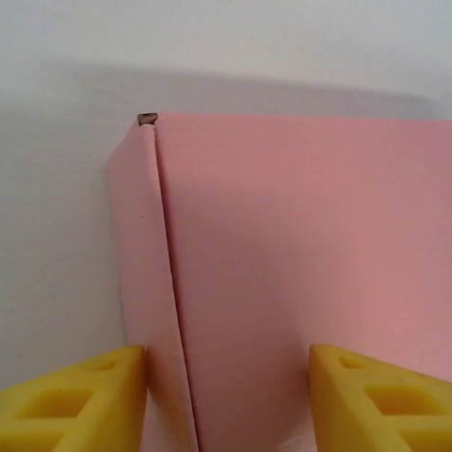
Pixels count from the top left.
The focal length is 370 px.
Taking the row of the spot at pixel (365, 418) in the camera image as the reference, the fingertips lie above it.
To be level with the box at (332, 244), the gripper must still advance 0.02 meters.
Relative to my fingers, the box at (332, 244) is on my right.
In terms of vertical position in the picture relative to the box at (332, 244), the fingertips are further down.
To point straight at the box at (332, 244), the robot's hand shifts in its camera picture up.
